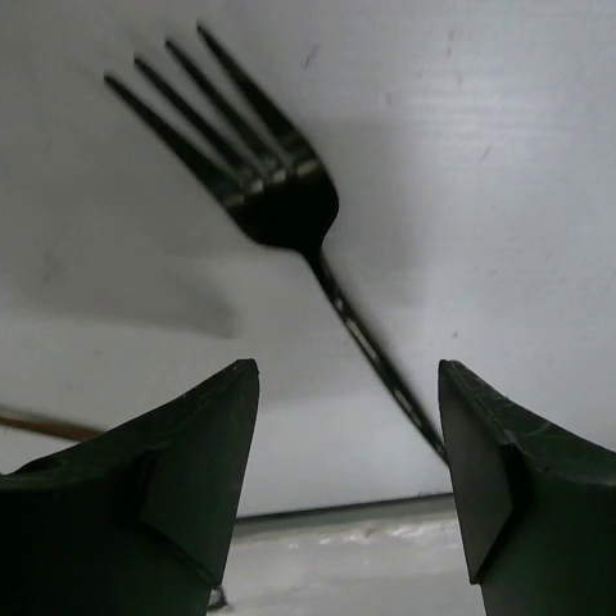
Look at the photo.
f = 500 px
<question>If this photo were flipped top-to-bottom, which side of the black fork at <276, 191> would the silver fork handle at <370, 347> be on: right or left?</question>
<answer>right</answer>
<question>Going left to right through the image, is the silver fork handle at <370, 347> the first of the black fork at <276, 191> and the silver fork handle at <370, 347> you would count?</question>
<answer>no</answer>
